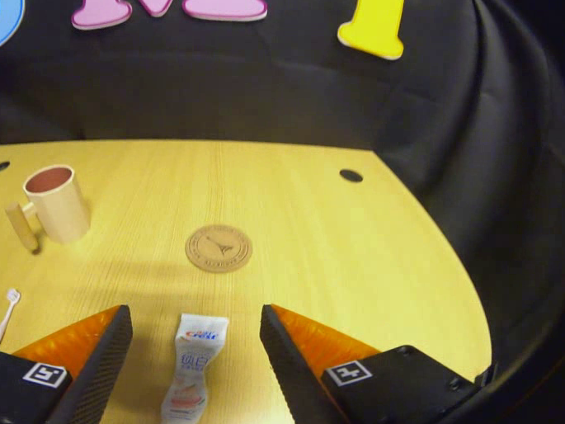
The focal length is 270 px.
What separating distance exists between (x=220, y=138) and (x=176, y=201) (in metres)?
0.267

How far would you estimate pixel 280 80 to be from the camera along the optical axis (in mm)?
499

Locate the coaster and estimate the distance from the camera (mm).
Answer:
[218, 248], 348 mm

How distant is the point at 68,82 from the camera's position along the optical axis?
35.3 cm

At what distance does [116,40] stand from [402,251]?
671 mm

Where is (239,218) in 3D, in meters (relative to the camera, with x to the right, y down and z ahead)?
(-0.067, 0.011, 0.412)

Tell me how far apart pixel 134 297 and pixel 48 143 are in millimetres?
575

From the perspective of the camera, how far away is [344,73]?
50.8 cm

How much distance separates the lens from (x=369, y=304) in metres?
0.328

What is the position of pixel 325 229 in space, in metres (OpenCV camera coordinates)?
(0.072, 0.033, 0.433)

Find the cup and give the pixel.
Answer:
(57, 204)

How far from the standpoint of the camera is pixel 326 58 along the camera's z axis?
473mm

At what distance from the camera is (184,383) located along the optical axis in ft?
0.639

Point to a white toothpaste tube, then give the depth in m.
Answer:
(190, 375), 0.203 m

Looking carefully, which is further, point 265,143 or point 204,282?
point 265,143

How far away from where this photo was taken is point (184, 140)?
0.586 m

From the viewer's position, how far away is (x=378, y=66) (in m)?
0.502

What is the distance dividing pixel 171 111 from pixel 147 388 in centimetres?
57.2

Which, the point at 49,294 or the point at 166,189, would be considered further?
the point at 166,189
